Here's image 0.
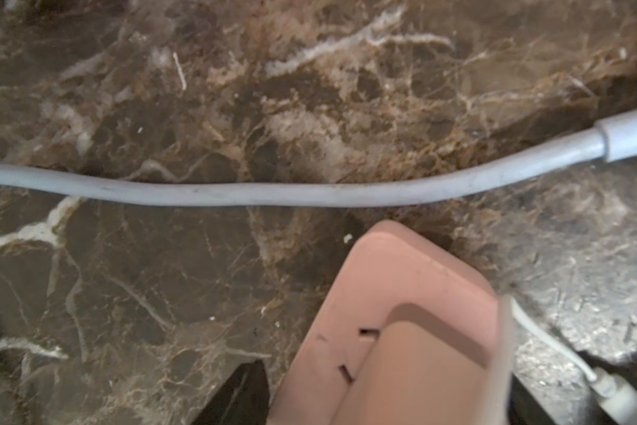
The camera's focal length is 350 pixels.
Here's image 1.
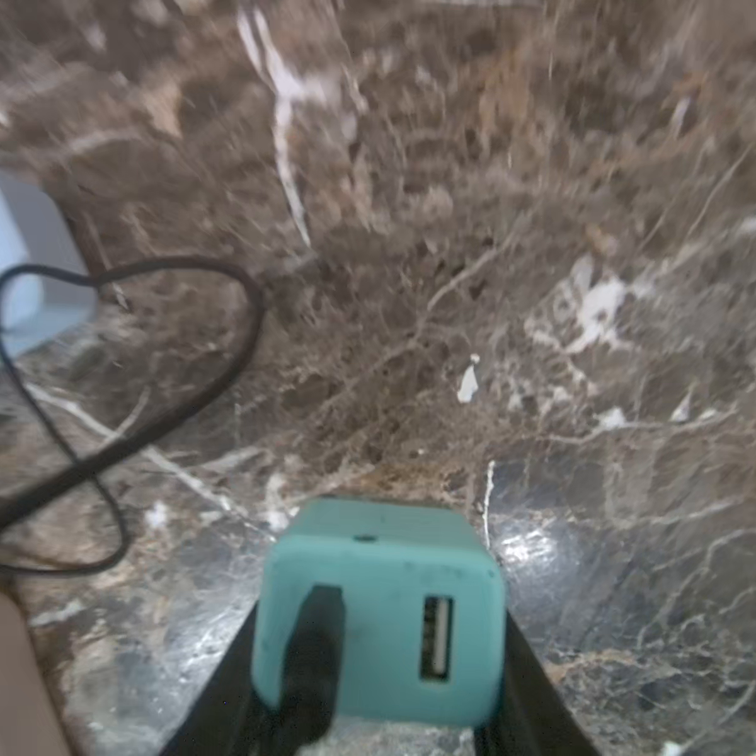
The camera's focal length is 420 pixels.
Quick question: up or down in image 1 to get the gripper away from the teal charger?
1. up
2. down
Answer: 2. down
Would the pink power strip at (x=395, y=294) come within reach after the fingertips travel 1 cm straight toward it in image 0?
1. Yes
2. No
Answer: 2. No
